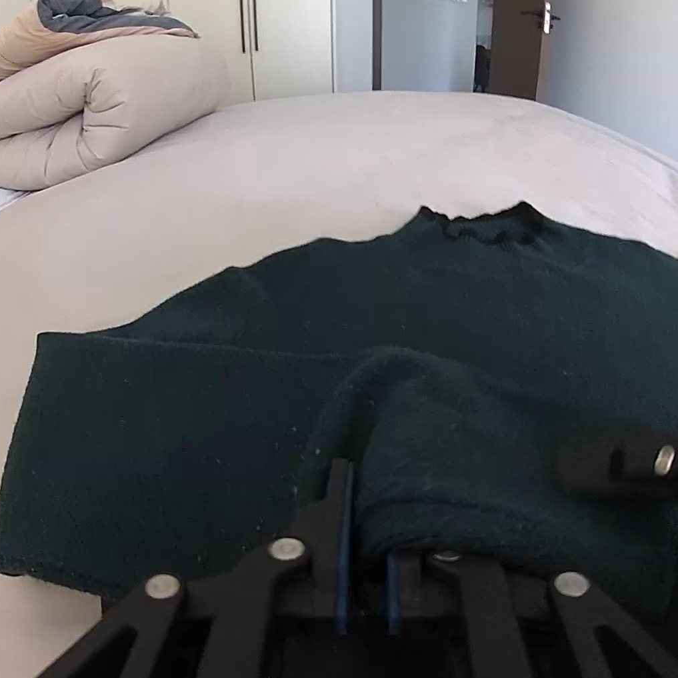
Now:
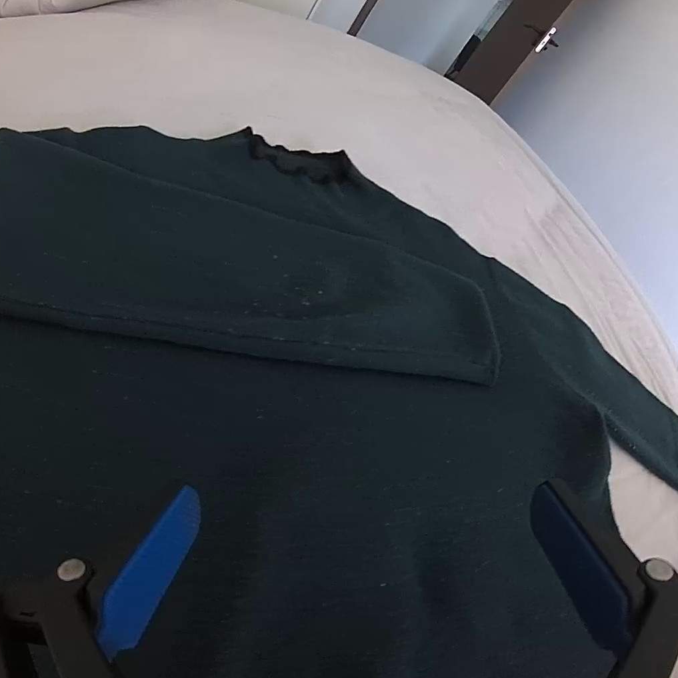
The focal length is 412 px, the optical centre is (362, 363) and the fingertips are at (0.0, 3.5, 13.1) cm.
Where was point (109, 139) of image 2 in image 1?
[291, 265]
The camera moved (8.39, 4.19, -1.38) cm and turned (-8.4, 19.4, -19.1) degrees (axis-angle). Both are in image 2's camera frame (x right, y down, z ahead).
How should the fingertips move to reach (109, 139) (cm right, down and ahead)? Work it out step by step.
Same point in image 1: (291, 265)
Lens distortion: too large to triangulate
Depth ~ 20.9 cm
Right of the camera ~ -17.2 cm
Down from the camera ~ -15.2 cm
From the fingertips = (right, down, depth) - fingertips = (-17.2, -15.2, 20.9) - (0.0, 3.5, 13.1) = (-17.2, -18.7, 7.8) cm
Is that point where the fingertips would close? no
